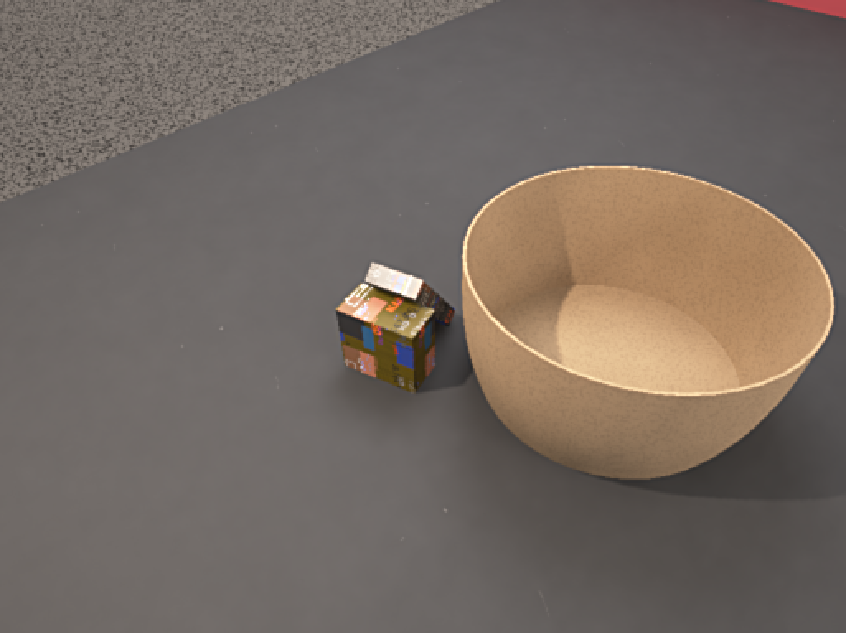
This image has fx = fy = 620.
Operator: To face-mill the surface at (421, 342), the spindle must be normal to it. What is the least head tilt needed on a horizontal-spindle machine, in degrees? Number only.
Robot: 1
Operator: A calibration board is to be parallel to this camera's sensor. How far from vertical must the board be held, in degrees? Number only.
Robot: 43
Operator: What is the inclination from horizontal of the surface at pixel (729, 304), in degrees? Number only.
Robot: 77
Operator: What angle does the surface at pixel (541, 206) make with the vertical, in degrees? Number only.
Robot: 2
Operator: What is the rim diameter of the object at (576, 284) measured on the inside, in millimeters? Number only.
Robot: 251
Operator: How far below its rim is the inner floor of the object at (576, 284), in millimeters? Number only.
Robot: 116
